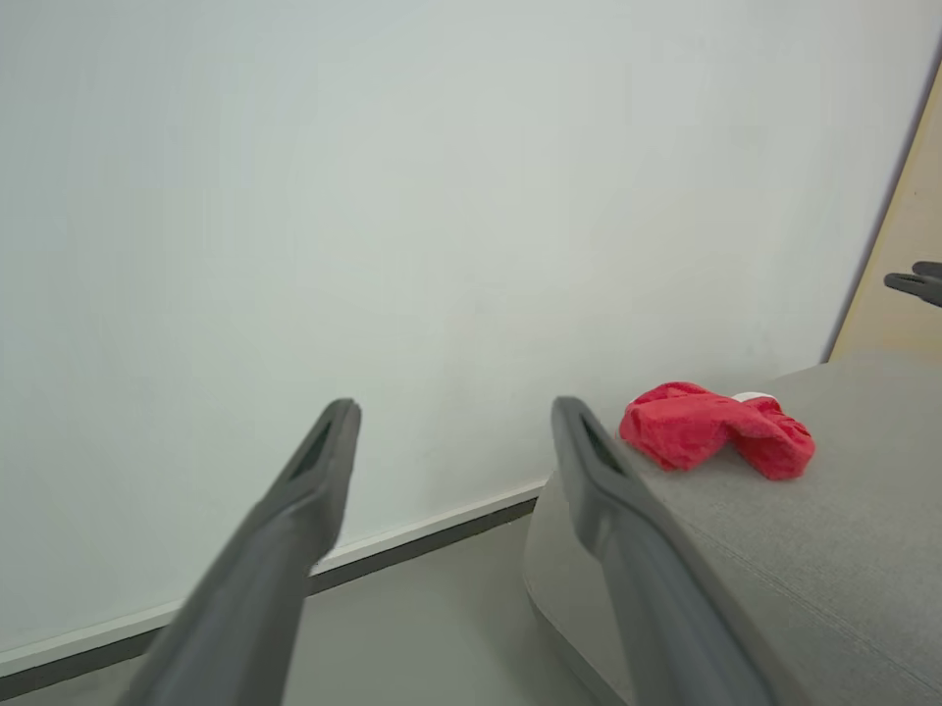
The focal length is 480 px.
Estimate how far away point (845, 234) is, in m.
1.26
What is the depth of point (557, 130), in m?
0.66
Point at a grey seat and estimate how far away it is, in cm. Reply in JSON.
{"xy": [890, 560], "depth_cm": 39.5}
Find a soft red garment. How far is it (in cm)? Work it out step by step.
Pixel: (681, 420)
Edge pixels: (622, 421), (811, 438)
Size in the image = sqrt((811 - 622)^2 + (438 - 421)^2) = 190 px
Real size ≈ 19.5 cm
Depth = focal length * real size / size in the image = 480 * 19.5 / 190 = 49.3 cm
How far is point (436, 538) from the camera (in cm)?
84.0
